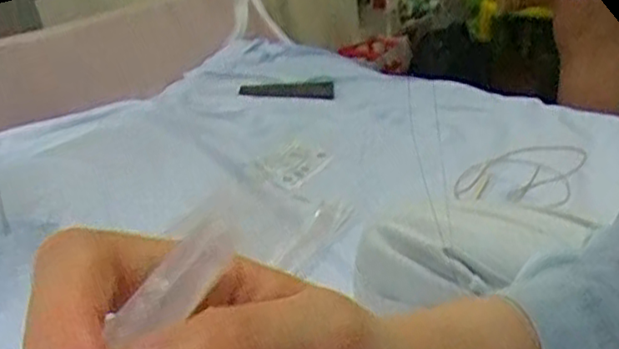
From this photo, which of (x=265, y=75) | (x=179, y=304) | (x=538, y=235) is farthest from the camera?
(x=265, y=75)

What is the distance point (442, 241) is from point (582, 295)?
158 millimetres

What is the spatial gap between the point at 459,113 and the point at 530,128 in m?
0.106

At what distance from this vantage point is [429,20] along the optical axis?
6.953 feet

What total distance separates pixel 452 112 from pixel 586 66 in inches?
20.19

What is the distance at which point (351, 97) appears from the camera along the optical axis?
1073 millimetres

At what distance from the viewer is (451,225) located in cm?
48.8

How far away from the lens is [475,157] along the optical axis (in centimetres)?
88.1

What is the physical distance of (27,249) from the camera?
2.304 feet

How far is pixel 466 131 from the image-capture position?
95.4 centimetres

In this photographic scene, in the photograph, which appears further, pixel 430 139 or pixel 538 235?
pixel 430 139

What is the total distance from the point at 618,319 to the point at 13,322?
1.838ft

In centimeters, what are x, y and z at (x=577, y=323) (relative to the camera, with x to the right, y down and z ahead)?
(11.9, 6.6, 29.2)

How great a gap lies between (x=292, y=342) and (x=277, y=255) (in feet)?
1.646

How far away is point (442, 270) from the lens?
1.538ft

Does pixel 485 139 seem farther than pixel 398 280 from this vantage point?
Yes

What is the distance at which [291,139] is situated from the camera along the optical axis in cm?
92.6

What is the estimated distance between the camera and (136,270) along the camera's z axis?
0.525 feet

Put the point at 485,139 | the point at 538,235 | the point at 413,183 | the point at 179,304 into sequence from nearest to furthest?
the point at 179,304, the point at 538,235, the point at 413,183, the point at 485,139

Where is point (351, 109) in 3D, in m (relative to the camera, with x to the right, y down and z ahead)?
(0.066, -0.102, 1.034)

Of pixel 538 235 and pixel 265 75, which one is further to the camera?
pixel 265 75

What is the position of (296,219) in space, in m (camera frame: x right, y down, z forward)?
(-0.014, 0.050, 0.733)

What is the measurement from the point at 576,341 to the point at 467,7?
1749 millimetres
